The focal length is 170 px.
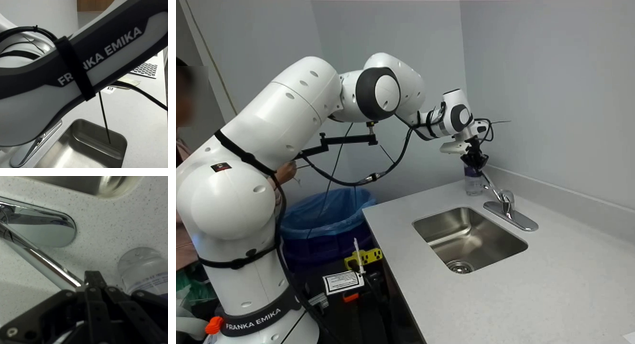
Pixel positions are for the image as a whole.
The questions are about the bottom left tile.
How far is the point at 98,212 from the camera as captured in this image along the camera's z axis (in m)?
0.264

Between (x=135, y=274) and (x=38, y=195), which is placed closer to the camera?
(x=38, y=195)

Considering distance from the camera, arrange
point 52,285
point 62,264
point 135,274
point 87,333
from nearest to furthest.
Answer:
point 87,333, point 135,274, point 62,264, point 52,285

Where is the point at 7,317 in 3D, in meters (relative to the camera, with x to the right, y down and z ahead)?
(-0.127, 0.096, 0.269)

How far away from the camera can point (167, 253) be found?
0.312m

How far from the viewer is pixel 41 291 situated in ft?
1.123

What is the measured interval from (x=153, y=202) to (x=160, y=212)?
1.9 centimetres

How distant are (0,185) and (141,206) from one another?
208 millimetres

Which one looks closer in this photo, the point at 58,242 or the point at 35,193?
the point at 35,193

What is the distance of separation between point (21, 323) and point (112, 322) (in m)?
0.051

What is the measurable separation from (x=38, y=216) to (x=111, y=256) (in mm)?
142

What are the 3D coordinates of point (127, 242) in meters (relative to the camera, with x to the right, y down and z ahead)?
(0.070, -0.028, 0.296)

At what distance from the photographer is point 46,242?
276mm

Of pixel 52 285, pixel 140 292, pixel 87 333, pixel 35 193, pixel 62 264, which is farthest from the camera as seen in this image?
pixel 52 285

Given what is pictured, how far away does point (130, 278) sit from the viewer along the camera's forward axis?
27.4 centimetres

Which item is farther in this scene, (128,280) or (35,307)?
(128,280)

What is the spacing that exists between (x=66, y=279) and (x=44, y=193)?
5.31 inches

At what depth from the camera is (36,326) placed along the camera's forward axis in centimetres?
8.8

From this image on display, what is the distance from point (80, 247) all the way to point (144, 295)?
182 mm

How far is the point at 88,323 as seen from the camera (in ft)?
0.290

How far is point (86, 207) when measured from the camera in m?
0.258

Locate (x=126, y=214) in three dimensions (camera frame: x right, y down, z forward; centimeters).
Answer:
(6.3, -6.8, 26.9)

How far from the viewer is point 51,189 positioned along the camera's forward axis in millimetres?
241
